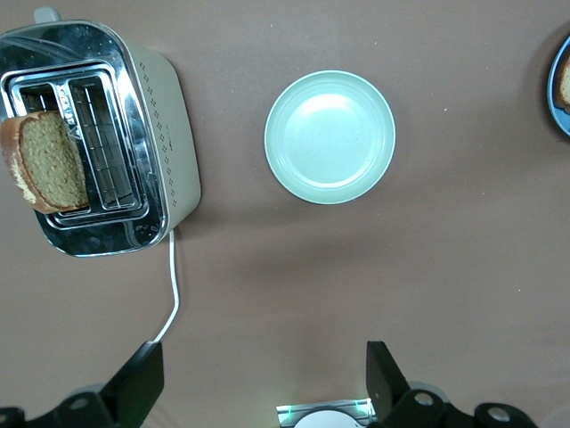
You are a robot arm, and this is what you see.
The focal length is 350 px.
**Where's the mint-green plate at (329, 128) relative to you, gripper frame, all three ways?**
Right by 7.5 cm, up by 16.7 cm, forward by 38.9 cm.

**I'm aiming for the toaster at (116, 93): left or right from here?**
Left.

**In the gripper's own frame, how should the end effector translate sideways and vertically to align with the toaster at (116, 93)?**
Left by 16.8 cm, up by 17.4 cm.

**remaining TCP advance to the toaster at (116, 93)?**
20.7 cm.

